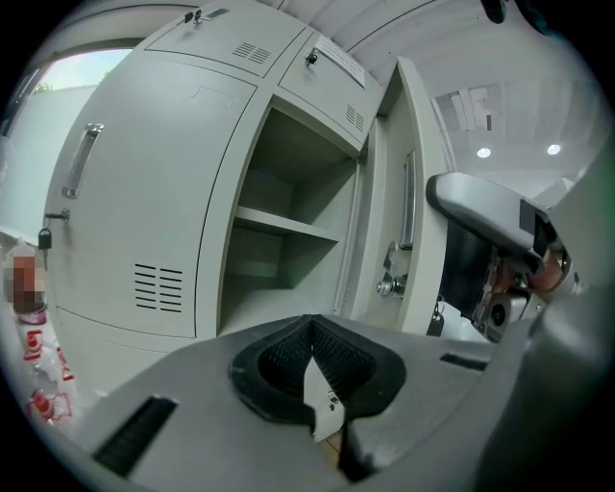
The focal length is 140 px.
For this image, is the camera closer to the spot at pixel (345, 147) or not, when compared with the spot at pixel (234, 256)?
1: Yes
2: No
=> 1
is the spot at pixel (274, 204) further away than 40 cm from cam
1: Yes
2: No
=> 1
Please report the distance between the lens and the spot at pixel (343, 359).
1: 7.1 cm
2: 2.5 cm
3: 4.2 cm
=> 1
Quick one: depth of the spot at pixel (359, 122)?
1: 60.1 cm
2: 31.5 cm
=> 2
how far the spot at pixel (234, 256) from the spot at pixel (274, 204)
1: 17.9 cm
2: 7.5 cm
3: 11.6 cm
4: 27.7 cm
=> 4
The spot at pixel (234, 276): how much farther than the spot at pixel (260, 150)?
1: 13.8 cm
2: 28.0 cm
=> 1
